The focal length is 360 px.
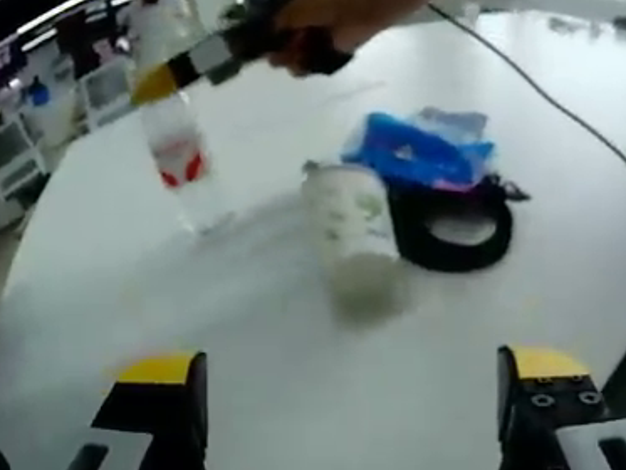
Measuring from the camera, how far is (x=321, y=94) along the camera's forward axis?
64.8cm

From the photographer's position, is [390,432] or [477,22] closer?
[390,432]

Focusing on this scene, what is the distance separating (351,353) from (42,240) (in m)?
0.509

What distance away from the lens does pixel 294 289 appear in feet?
0.907

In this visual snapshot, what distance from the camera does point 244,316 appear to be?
26.5 cm

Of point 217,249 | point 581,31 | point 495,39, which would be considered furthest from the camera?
point 581,31

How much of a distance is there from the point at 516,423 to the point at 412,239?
218 millimetres

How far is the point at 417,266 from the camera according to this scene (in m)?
0.266

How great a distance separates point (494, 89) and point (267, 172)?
1.367ft

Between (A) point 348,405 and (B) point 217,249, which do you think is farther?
(B) point 217,249

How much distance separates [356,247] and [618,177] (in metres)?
0.316

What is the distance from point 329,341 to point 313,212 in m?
0.093

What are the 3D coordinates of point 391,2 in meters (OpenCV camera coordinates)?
(0.061, -0.186, 0.237)

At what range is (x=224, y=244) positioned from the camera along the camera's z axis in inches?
13.50

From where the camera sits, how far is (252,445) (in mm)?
184

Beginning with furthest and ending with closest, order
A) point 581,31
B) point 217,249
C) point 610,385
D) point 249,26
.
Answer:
point 581,31 > point 217,249 > point 249,26 > point 610,385

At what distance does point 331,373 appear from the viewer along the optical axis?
21.4 centimetres

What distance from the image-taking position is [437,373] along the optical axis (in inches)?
7.68

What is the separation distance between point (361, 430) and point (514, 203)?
0.240 meters

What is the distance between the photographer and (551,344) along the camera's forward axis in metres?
0.183

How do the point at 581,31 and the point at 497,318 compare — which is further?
the point at 581,31

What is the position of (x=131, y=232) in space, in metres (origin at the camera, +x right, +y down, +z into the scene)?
(-0.225, 0.001, 0.401)

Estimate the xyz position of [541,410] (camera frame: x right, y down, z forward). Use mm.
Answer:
(50, 42, 62)
